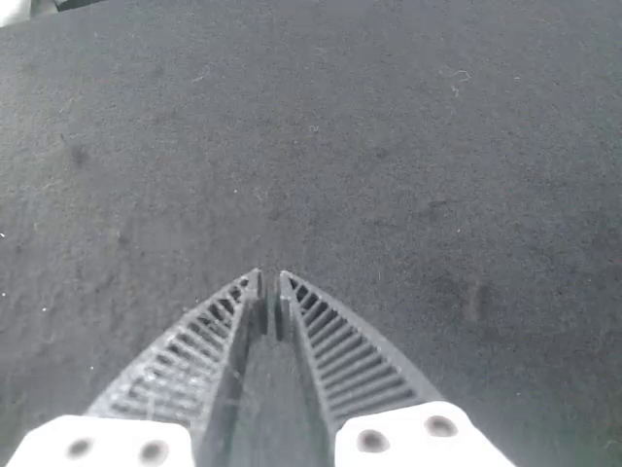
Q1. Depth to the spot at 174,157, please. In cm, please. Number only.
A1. 27.0

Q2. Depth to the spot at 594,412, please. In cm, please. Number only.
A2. 17.7

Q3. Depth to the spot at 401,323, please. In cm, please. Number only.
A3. 20.5

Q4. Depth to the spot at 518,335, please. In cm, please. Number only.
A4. 19.6

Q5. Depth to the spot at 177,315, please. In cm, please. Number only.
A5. 22.2

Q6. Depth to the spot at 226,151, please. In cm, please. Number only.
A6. 26.7

